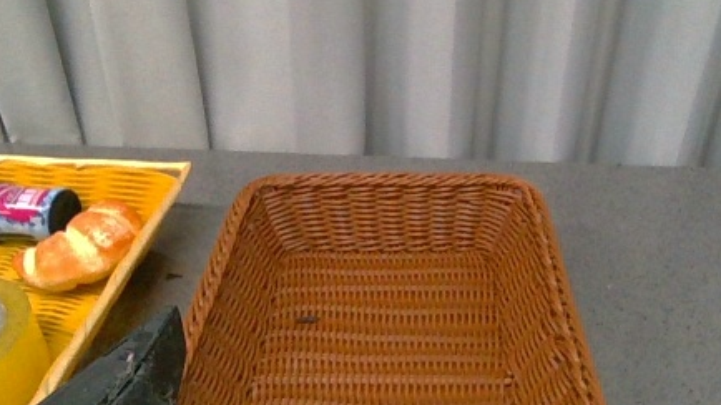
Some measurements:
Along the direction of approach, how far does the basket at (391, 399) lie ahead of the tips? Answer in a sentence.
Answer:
The forward offset of the basket at (391, 399) from the gripper's fingertips along the approach axis is 8.5 inches.
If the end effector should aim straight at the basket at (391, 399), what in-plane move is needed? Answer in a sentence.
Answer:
The horizontal and vertical correction to target the basket at (391, 399) is 0.3 inches left and 10.4 inches down.
